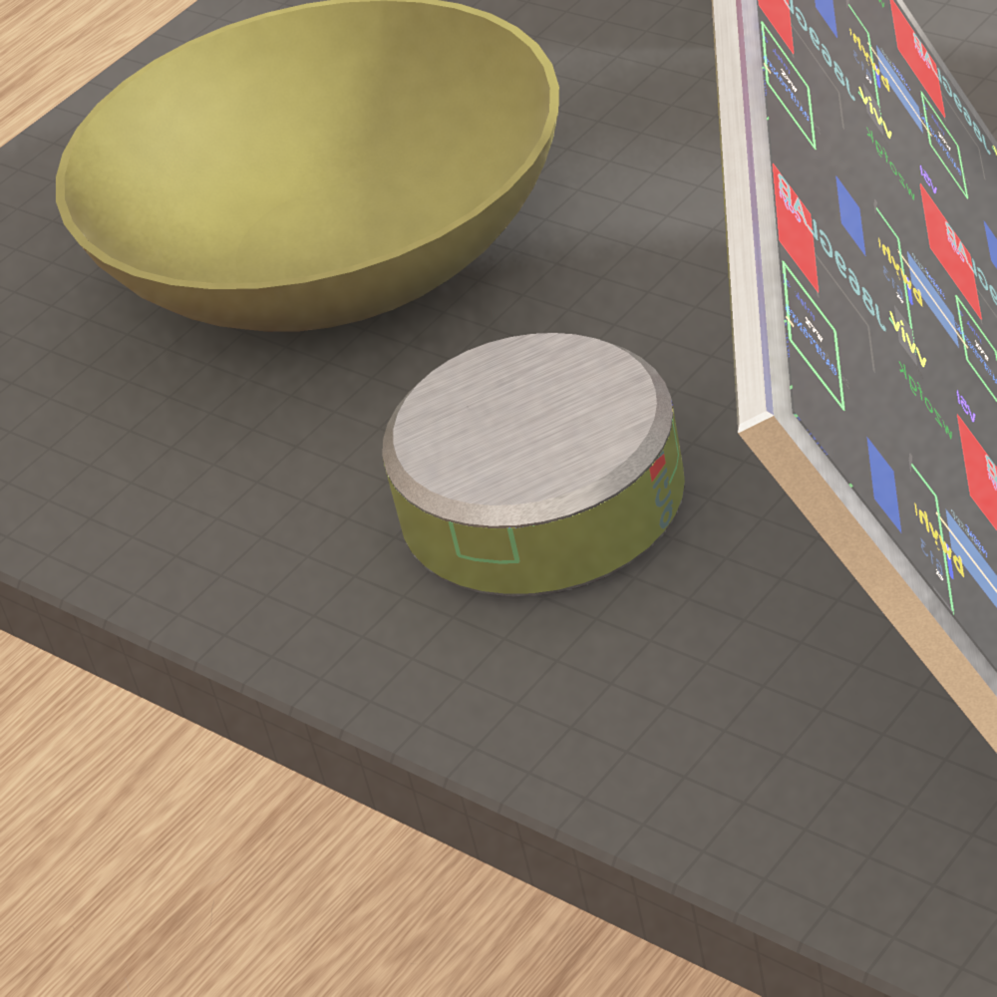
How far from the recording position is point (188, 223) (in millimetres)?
905

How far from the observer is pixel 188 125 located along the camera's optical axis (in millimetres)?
921

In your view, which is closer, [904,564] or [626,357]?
[904,564]

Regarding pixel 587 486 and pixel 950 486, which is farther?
pixel 587 486

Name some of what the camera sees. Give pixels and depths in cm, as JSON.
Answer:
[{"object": "bowl", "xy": [312, 162], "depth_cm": 92.7}]

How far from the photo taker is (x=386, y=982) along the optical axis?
1647 millimetres

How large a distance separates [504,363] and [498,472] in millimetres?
49

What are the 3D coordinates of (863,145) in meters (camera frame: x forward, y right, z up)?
(0.663, 0.093, 0.090)

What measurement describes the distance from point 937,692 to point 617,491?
10.5 cm

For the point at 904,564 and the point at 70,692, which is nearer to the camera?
the point at 904,564

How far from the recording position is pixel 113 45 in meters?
2.609

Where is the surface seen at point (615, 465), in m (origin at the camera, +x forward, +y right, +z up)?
(0.729, 0.033, 0.009)

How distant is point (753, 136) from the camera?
579 mm

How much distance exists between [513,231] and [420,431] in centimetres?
15.0

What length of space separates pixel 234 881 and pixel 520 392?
3.381 feet

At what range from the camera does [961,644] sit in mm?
547

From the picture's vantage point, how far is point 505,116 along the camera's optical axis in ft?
2.931

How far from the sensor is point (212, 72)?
3.036 feet
